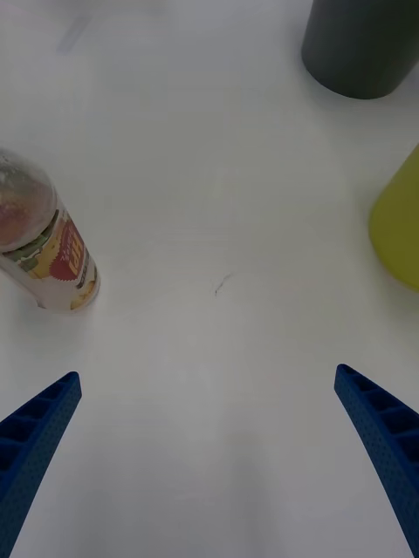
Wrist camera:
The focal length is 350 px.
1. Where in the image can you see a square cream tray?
I can't find the square cream tray in this picture.
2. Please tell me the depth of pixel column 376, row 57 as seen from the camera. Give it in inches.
Roughly 16.0 inches from the viewpoint.
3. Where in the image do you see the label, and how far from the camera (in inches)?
column 64, row 259, 9.8 inches
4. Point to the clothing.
I can't find the clothing in this picture.
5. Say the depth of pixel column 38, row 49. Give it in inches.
Around 17.3 inches.
